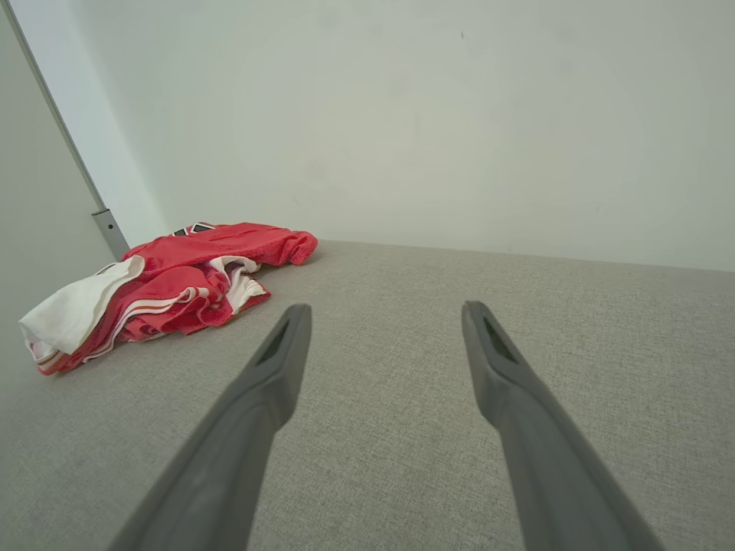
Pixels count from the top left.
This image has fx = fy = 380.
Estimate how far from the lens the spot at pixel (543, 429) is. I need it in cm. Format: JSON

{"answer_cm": 6.7}

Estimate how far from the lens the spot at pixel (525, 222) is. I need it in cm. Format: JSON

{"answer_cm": 57.1}

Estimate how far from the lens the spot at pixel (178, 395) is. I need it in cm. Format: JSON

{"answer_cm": 30.4}

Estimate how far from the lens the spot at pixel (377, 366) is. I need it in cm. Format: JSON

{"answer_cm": 27.1}

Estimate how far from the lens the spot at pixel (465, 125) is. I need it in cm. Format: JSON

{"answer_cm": 56.6}

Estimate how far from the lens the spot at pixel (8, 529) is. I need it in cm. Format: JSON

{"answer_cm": 23.9}

